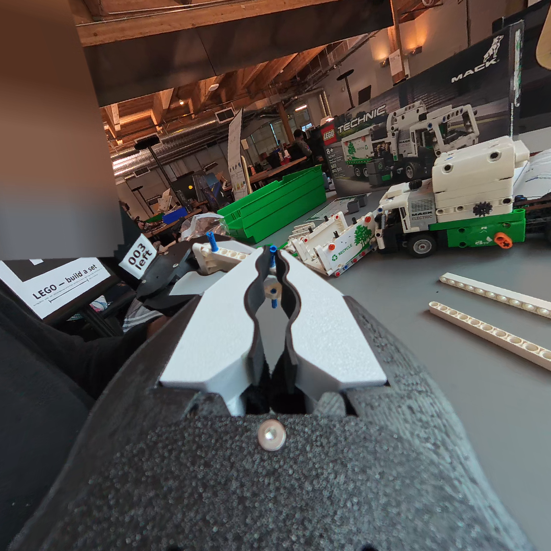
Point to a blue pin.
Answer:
(272,252)

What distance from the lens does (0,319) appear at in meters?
0.21

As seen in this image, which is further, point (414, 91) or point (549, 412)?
point (414, 91)

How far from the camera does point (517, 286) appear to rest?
192mm

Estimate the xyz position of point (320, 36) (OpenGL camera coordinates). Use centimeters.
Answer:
(86.9, 461.5, -447.1)

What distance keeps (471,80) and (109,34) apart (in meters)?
4.46

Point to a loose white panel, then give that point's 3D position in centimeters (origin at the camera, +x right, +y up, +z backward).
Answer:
(337, 247), at (8.1, 3.7, -30.3)

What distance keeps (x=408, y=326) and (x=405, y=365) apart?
0.514 ft

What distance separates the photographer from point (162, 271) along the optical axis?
0.757 ft

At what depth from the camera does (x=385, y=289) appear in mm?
255

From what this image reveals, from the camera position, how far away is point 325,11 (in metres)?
4.41

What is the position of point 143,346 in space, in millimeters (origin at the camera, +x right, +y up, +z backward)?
(-42, -23, -74)

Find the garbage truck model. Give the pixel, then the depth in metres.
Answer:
[456,205], 0.227 metres

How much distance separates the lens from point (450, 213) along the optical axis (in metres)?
0.23

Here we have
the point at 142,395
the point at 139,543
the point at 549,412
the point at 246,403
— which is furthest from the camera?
the point at 246,403

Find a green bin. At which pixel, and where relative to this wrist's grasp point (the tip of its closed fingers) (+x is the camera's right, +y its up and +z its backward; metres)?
(277,205), offset (0.006, 0.169, -0.459)

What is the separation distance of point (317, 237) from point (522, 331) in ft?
0.83

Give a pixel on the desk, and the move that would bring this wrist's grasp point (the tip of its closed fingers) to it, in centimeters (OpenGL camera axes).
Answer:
(419, 343), offset (11.6, -6.9, -3.2)

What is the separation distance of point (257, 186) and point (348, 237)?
4619mm

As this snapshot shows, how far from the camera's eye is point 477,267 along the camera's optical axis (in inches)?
8.98

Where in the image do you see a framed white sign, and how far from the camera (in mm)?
[59,283], 449 mm

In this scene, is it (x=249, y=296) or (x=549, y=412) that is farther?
(x=549, y=412)

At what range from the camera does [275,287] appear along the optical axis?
6.78 inches
